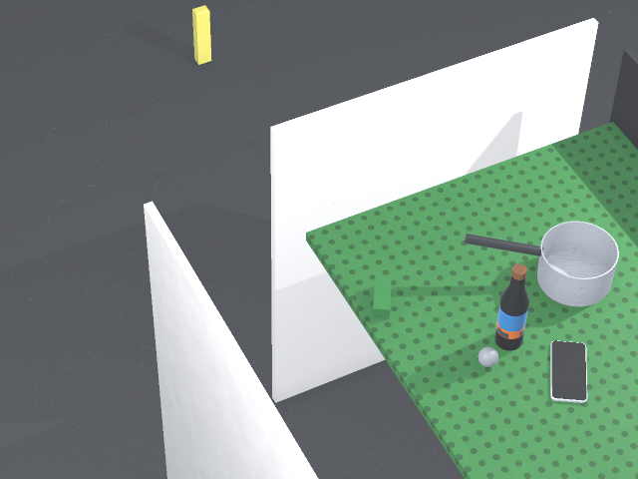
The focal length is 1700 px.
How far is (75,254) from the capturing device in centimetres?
488.6

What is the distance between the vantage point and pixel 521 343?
3649mm

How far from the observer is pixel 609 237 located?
374.1 centimetres

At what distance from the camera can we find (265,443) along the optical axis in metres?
3.288

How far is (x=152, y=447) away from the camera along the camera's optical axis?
4.443m

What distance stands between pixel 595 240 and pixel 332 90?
1747 millimetres

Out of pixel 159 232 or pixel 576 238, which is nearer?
pixel 159 232

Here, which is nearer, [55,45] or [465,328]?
[465,328]

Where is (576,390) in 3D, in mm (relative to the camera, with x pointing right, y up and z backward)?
(539, -316, -3561)

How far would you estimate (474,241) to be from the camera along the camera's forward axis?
369.1 cm

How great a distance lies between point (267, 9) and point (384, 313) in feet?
7.123

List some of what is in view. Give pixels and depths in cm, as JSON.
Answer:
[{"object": "bottle", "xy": [512, 311], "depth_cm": 354.4}, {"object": "ball", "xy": [487, 356], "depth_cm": 357.9}]

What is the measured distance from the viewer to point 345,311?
4.405 metres

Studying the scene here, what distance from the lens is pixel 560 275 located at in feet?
12.032

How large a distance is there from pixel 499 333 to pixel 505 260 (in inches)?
9.84

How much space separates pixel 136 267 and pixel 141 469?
0.692 metres

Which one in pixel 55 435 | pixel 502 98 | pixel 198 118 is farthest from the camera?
pixel 198 118

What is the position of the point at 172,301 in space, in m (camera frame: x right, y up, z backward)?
(-0.310, -0.132, -3.606)
